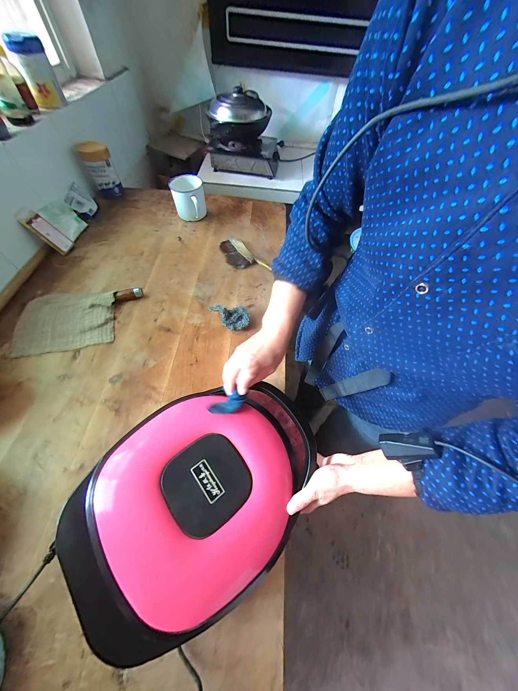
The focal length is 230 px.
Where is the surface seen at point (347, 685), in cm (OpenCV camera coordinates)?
(32.9, 126.5, 85.8)

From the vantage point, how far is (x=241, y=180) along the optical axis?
4.559 feet

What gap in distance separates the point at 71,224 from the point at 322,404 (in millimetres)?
1284

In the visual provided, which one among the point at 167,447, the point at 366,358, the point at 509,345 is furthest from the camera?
the point at 167,447

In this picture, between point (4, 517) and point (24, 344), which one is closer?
point (4, 517)

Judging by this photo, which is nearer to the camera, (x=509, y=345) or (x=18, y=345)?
(x=509, y=345)

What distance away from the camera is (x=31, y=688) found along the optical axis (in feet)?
1.154

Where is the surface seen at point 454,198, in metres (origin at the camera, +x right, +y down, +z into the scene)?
(0.154, -0.116, 0.182)

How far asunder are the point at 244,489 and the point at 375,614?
1.124 m

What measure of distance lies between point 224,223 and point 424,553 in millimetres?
1773

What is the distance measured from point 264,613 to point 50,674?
34.2 cm

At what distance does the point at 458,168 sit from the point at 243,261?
74.0 centimetres

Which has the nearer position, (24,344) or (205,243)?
(24,344)

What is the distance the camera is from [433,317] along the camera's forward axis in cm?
23.3

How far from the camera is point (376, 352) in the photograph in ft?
1.056

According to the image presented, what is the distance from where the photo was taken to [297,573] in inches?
39.14

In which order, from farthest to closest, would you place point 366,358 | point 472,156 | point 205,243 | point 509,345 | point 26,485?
point 205,243, point 26,485, point 366,358, point 509,345, point 472,156

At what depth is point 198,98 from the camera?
1513mm

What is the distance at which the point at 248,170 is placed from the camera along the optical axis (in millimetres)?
1391

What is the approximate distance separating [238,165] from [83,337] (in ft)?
4.444

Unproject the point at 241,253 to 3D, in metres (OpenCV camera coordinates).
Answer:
(-0.068, -0.354, 0.883)

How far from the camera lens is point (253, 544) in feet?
1.240

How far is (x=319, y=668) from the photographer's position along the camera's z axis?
86.7cm
